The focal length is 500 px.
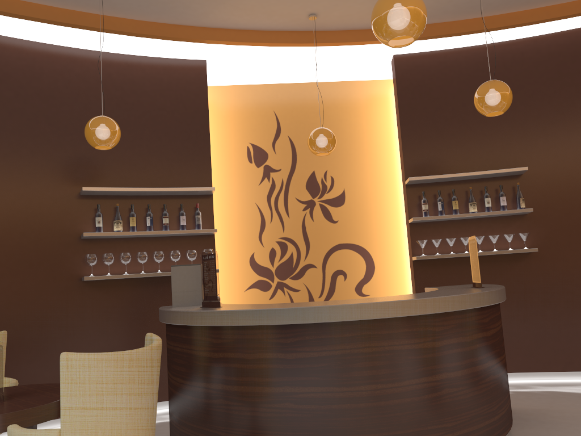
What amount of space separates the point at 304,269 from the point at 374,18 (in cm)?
404

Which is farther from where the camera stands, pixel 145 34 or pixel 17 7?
pixel 145 34

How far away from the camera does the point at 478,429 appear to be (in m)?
3.26

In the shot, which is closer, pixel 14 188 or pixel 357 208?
pixel 14 188

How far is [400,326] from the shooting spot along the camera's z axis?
311 centimetres

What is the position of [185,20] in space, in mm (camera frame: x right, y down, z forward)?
(-1092, -2057, 5249)

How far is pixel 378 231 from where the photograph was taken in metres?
6.46

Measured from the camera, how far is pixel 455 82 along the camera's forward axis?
583 cm

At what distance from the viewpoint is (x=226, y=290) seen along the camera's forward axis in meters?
6.23

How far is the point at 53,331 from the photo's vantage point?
4.81 metres

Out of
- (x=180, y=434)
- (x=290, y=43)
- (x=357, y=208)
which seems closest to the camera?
(x=180, y=434)

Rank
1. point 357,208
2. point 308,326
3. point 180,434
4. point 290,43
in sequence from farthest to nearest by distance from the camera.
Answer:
1. point 357,208
2. point 290,43
3. point 180,434
4. point 308,326

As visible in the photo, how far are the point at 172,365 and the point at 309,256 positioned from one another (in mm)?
2885

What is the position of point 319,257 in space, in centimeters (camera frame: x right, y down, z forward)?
(36, 50, 636)

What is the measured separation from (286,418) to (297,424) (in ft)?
0.23

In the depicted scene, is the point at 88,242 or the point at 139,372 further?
the point at 88,242

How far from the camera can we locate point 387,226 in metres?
6.47

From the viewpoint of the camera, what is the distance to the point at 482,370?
3.37 meters

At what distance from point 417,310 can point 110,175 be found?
356cm

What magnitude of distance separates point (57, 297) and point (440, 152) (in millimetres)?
4354

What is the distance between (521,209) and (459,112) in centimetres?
131

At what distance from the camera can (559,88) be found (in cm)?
557

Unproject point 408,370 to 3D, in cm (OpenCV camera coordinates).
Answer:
(73, 94, 309)
